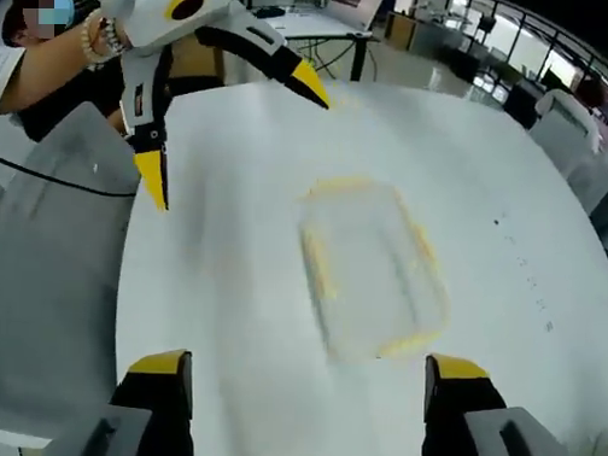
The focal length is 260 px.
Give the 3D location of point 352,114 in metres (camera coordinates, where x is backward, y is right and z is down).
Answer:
(-0.502, 0.103, -0.245)

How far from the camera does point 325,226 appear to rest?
1.065 feet

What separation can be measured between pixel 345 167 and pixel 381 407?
33.7cm

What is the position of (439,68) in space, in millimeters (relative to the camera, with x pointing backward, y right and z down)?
(-3405, 2377, -2886)

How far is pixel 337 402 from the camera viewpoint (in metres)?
0.206

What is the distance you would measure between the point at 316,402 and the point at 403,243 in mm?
222

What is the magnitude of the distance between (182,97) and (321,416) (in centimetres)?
69.9

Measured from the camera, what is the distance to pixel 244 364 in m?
0.222

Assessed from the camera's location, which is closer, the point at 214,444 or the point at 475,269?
the point at 214,444

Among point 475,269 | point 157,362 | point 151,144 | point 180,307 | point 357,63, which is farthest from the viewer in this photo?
point 357,63

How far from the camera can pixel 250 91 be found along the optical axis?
0.545m

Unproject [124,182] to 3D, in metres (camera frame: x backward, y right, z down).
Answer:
(-0.333, -0.287, -0.078)

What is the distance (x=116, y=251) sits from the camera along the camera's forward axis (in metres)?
0.290

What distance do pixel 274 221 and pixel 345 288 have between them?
123 mm

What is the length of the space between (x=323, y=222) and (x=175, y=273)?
196 mm

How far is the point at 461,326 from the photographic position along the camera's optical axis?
0.254 meters

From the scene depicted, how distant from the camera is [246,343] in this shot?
0.773 ft

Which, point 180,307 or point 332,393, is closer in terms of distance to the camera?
point 332,393

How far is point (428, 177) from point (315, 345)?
13.15 inches

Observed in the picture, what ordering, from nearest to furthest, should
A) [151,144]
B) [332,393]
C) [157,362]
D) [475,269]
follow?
1. [157,362]
2. [151,144]
3. [332,393]
4. [475,269]

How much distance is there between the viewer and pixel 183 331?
0.236 metres

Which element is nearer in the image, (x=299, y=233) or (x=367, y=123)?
(x=299, y=233)

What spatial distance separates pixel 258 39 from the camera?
0.529 feet
